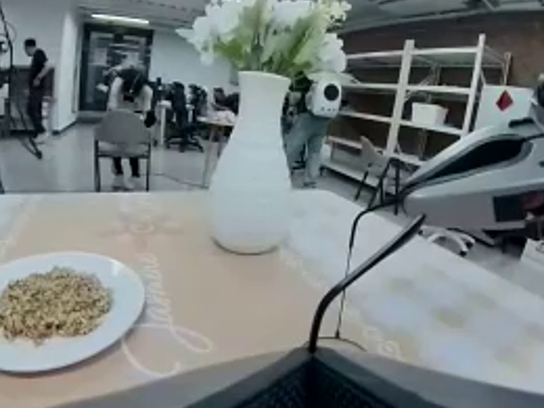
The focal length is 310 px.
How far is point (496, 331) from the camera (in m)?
0.268
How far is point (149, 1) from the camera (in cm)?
473.4
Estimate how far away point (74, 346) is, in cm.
17.2
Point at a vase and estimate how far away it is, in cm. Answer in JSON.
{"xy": [250, 183], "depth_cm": 33.4}
